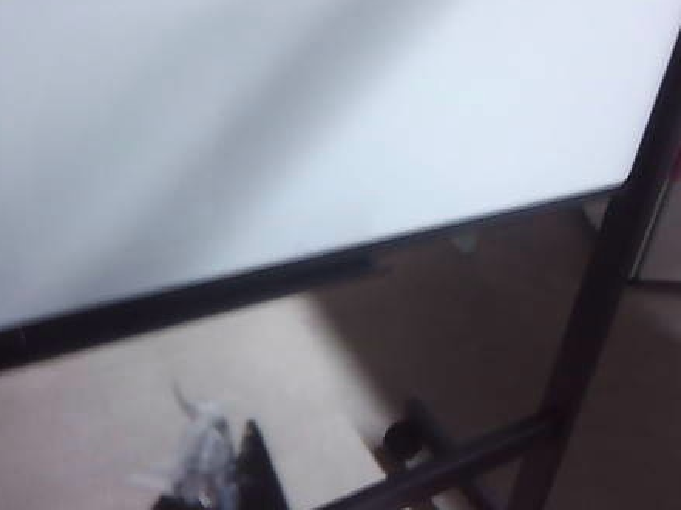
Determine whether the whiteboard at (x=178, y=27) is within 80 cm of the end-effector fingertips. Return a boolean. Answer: True
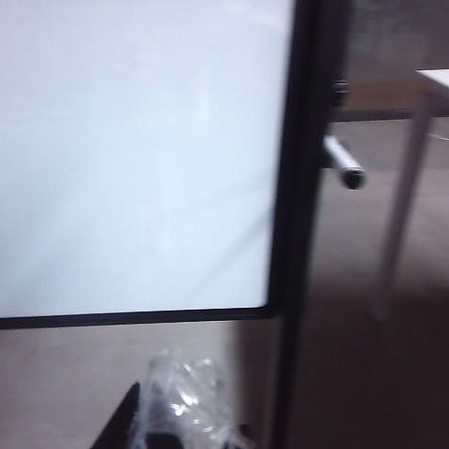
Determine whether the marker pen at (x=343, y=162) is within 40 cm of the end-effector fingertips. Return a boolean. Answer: True
